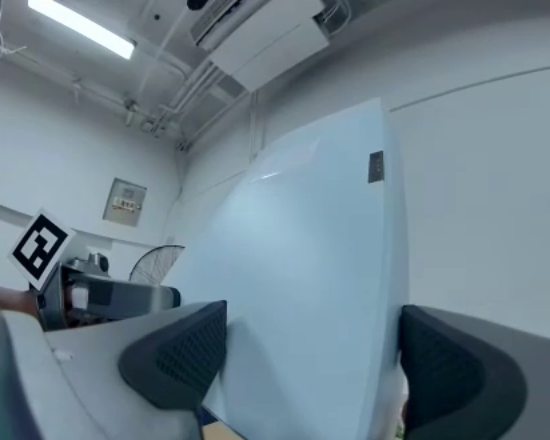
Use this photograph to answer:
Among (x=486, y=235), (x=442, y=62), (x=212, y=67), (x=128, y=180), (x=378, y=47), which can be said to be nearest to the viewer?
(x=486, y=235)

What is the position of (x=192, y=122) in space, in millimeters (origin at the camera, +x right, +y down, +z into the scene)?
(-1300, -1474, 2885)

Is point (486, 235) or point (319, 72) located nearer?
point (486, 235)

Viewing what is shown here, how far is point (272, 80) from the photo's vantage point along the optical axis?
210.4cm

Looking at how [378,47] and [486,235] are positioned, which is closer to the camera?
[486,235]

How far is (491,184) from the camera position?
534 mm

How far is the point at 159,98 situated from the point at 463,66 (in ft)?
10.78

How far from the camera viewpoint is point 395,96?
95.7cm

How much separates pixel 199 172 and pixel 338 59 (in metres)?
2.24

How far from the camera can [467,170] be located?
618mm

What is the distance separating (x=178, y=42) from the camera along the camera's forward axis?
1.65m

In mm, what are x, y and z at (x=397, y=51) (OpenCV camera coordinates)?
(831, -1231, 1007)

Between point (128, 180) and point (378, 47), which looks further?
point (128, 180)

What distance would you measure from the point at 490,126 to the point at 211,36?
80.26 inches

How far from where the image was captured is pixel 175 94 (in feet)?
7.66

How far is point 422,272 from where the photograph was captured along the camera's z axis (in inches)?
27.14

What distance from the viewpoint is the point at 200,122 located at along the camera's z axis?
9.427 feet

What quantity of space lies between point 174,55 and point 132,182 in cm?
185.4

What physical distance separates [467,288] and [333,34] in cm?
201.0

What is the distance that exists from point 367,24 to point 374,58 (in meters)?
0.60

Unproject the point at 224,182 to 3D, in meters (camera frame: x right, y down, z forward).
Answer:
(-0.537, -0.399, 2.141)

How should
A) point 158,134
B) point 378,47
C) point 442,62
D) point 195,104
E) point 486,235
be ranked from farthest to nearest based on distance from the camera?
point 158,134
point 195,104
point 378,47
point 442,62
point 486,235

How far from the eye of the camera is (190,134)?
3152 mm
